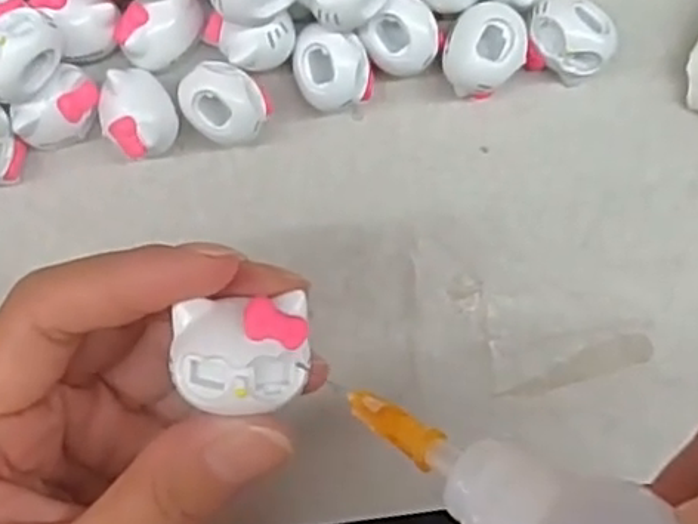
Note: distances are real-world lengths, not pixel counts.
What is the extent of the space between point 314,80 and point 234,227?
4.9 cm

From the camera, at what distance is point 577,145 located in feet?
0.855

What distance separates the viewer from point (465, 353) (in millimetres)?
254

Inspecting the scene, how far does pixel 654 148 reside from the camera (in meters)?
0.263

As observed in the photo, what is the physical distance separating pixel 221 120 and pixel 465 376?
0.336ft

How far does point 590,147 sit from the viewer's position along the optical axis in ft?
0.857

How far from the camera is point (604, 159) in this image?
262 mm

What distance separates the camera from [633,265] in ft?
0.856

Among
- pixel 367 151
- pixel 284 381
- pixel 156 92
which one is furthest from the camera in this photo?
pixel 367 151

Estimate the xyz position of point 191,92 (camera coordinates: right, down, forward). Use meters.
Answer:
(-0.043, -0.047, 0.226)

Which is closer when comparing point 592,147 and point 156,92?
point 156,92

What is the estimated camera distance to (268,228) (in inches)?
9.72

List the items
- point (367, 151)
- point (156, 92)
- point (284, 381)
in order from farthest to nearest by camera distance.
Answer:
1. point (367, 151)
2. point (156, 92)
3. point (284, 381)

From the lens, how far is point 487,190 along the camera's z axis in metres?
0.256

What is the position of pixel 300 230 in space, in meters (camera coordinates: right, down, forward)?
(-0.014, -0.009, 0.248)

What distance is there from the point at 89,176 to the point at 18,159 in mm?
21

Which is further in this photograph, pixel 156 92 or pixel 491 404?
pixel 491 404

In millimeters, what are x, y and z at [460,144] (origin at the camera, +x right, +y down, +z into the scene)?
(33, -35, 255)

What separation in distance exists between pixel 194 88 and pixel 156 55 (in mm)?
15

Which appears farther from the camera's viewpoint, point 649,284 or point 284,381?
point 649,284

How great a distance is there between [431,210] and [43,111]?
0.378 feet

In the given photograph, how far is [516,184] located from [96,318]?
0.147 m

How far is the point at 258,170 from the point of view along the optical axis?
24.6 cm
